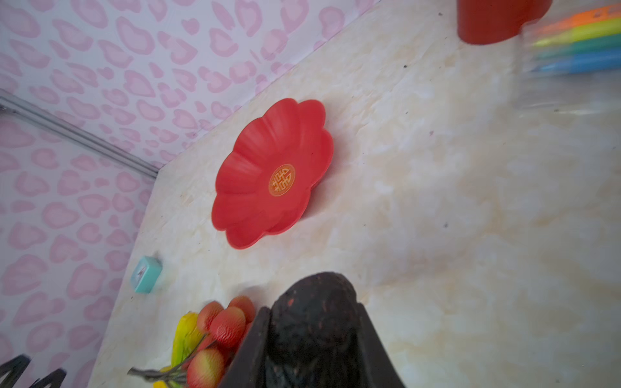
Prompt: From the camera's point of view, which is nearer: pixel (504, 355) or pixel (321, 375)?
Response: pixel (321, 375)

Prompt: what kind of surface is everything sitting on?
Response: it's all on a pale, cream-coloured tabletop with a faint marbled look.

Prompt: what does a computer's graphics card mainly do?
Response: it mainly handles drawing images and video for the screen.

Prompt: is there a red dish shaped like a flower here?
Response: yes, there's a red flower-shaped dish.

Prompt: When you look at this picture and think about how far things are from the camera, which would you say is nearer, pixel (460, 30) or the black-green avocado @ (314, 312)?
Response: black-green avocado @ (314, 312)

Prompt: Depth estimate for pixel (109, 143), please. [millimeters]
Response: 731

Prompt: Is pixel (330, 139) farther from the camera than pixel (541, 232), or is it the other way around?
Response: pixel (330, 139)

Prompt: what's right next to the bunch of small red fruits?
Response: a dark, bumpy object held between the gripper's fingers is right next to them.

